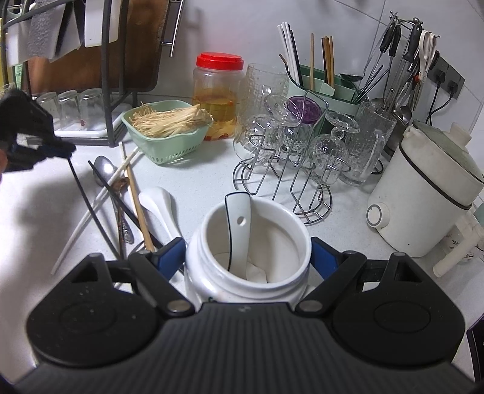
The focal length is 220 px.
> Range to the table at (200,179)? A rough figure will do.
35 centimeters.
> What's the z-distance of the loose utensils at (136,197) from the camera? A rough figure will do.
28 centimeters.
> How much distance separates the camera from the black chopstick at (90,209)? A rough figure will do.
26 centimeters.
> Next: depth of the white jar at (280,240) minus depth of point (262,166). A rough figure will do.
-26 centimeters.
